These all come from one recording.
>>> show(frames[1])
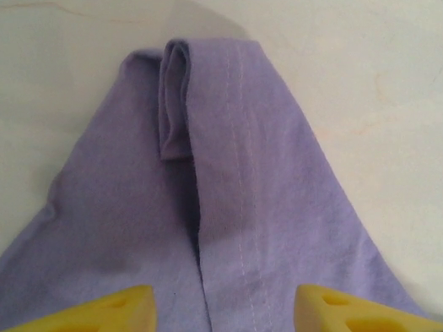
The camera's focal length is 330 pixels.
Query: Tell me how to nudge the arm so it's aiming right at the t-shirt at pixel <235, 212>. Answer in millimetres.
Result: right 4, up 7
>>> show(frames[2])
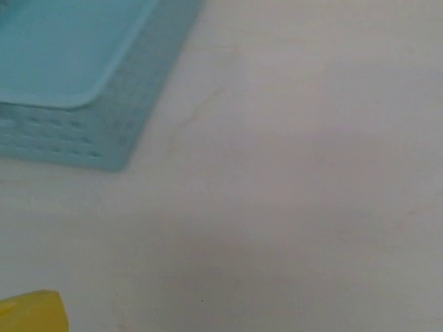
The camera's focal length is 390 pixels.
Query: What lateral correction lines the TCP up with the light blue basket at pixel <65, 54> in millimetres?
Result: left 188
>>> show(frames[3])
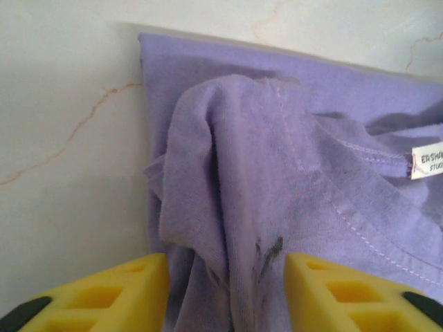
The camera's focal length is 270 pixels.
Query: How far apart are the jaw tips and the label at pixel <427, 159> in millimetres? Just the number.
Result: 143
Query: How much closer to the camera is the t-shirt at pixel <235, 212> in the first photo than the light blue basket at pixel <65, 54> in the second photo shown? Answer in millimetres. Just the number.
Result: 256
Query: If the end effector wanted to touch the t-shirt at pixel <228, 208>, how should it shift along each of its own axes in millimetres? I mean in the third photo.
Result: right 1, up 20, forward 6
